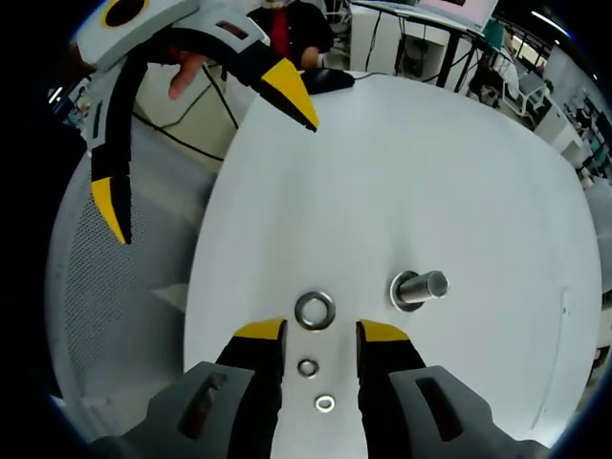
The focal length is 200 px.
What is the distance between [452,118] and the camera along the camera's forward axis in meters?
0.249

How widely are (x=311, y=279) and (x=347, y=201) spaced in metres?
0.085

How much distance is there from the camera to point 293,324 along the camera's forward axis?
160mm

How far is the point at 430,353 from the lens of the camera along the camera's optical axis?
13.8 cm

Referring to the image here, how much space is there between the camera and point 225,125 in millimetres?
1142

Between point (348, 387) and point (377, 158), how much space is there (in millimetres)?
239

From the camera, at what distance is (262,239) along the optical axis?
19.0 cm

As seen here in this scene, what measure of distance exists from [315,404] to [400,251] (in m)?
0.160

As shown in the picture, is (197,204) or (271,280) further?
(197,204)

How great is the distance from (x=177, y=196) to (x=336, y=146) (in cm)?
19.6

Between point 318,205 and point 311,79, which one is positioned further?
point 311,79

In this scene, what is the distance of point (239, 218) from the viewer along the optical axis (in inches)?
7.90

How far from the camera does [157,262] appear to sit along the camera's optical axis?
16.8 centimetres

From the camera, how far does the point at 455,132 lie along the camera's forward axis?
23.4cm

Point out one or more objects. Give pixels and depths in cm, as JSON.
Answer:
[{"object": "large upright bolt", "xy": [418, 288], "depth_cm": 11.3}, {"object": "large washer", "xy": [315, 310], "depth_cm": 16.3}]

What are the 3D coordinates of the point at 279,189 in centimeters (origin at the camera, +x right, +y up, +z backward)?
(-3.5, 4.7, -21.0)

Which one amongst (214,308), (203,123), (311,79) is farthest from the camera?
(203,123)

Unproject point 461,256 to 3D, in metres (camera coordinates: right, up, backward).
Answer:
(0.153, -0.024, -0.168)
